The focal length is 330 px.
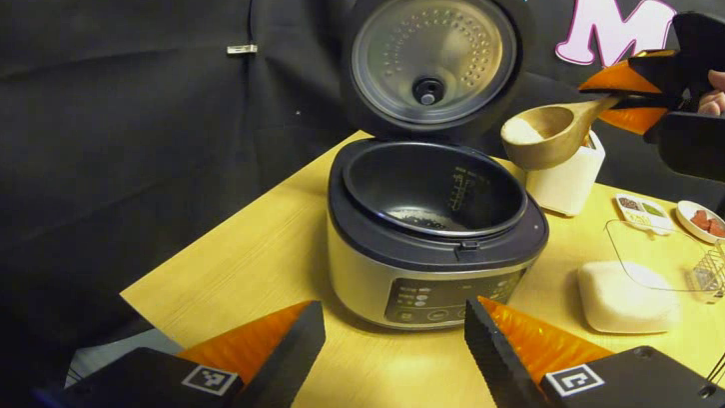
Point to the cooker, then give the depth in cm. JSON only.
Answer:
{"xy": [435, 234], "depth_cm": 25.9}

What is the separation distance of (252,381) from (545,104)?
0.88 metres

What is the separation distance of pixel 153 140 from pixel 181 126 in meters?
0.10

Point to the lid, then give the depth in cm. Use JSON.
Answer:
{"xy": [430, 55], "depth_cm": 34.2}

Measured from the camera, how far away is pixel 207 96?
781 mm

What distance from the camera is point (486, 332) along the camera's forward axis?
11.4 cm

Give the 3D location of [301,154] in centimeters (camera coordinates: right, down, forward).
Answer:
(-20.7, -18.2, 103.9)

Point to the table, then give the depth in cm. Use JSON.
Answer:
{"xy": [375, 395], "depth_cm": 25.7}

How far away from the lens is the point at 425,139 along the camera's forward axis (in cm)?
42.2

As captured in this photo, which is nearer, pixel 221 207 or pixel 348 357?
pixel 348 357

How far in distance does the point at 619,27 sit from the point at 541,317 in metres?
0.83

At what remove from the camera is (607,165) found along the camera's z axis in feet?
2.29

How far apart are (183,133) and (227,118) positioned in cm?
17.0

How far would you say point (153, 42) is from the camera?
21.42 inches

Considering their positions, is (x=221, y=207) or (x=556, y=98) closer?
(x=556, y=98)

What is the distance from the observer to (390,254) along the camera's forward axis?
250 mm

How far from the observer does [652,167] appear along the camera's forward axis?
0.64 meters

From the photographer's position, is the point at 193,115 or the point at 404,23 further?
the point at 193,115

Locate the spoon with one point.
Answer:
(551, 134)

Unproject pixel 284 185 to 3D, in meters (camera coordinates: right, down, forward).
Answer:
(-0.149, -0.037, 0.591)

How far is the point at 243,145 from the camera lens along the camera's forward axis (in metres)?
0.99
